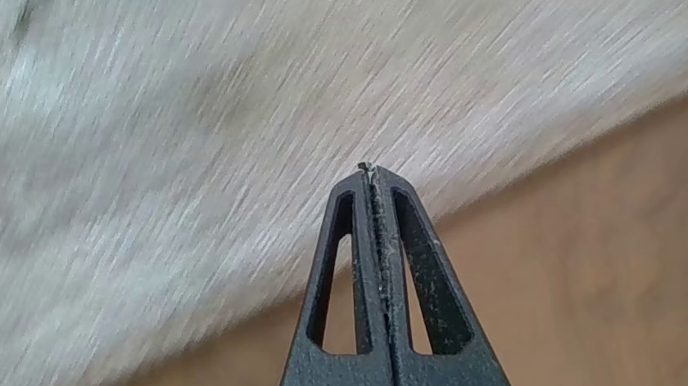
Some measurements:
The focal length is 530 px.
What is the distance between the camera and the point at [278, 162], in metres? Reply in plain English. The distance between the lens and the point at [278, 162] is 0.369 m.
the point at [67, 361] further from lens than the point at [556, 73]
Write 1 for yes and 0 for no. 0
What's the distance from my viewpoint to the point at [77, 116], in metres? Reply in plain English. In camera coordinates, the point at [77, 116] has a depth of 0.346 m.
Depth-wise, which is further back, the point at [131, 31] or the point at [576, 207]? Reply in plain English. Between the point at [131, 31] and the point at [576, 207], the more distant from the lens is the point at [576, 207].
